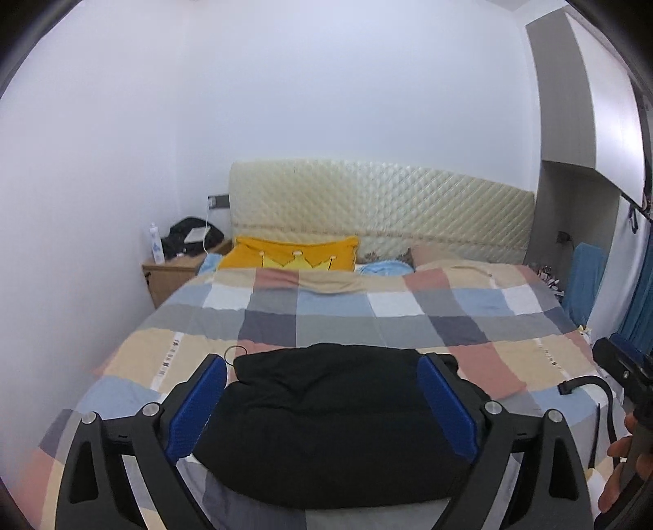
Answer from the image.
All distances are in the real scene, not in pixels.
Input: Please compute the straight-line distance between point (276,189) and point (505,277). A rough figure will do. Tell me briefly.
Output: Approximately 121 centimeters.
Input: Checking: how far is point (276,189) from my camera right now? A rough figure will do. Answer in a sentence.
Output: I'd say 121 centimeters.
Input: Work out how far point (174,135) is from the camera's viewpoint. A rough figure will do. Tell me briefly.
Output: 118 centimeters or so.
Input: Can you tell me which is farther away, point (505,277) or point (448,451)? Answer in a sentence.
Output: I'd go with point (505,277).
Input: Looking at this photo, would you say point (371,326) is nearer to the camera than point (347,138)? (yes/no)
Output: yes
